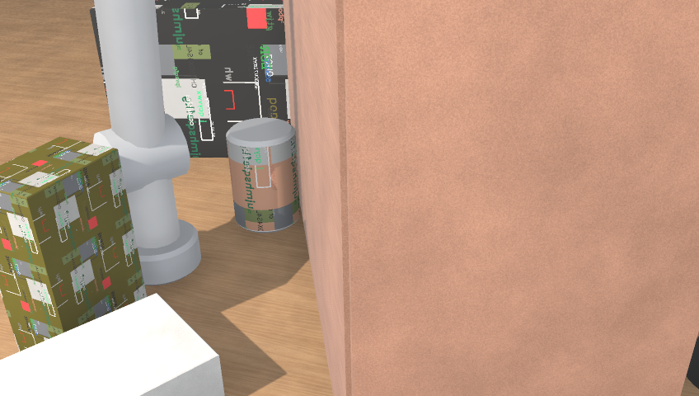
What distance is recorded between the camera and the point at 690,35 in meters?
0.34

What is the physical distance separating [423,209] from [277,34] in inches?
21.23

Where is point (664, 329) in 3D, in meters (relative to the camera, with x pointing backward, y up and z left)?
(-0.430, -0.083, -0.199)

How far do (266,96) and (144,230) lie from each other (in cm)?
29.3

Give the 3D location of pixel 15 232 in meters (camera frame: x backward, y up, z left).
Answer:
(-0.507, -0.025, 0.249)

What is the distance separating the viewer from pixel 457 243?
0.38 meters

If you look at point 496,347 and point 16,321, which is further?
point 16,321

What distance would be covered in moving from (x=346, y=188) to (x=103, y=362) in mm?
267

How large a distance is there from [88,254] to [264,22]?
0.40 m

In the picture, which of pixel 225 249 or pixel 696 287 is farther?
pixel 225 249

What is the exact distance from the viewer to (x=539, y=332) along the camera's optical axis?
416 millimetres

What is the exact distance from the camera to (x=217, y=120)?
902 millimetres

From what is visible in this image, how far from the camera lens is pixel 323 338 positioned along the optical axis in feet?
1.95

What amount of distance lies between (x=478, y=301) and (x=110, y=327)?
0.30 metres

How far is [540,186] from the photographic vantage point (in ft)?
1.20

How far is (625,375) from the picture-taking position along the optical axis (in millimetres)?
444

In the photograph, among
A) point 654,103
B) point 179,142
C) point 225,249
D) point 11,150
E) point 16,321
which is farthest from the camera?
point 11,150

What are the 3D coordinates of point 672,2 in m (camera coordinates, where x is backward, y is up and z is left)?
(-0.327, 0.094, -0.155)

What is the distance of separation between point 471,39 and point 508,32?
0.02 m

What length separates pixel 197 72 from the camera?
0.87m

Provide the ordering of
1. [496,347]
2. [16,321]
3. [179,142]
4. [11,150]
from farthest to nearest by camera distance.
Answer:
[11,150], [179,142], [16,321], [496,347]

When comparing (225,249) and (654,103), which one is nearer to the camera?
(654,103)

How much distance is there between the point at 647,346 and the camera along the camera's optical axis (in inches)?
17.11
